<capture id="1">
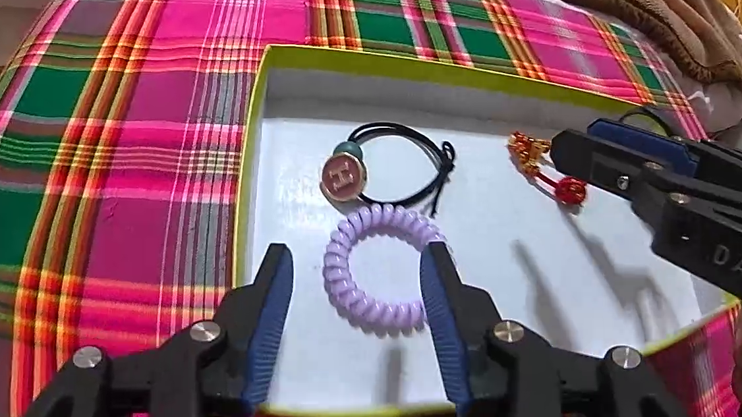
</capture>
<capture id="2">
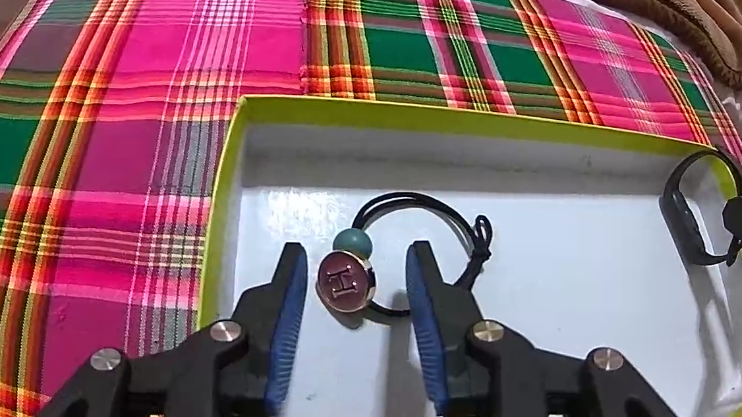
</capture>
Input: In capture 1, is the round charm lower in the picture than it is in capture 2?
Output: No
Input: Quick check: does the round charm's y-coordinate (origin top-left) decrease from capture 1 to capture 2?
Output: No
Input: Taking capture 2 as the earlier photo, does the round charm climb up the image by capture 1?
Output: Yes
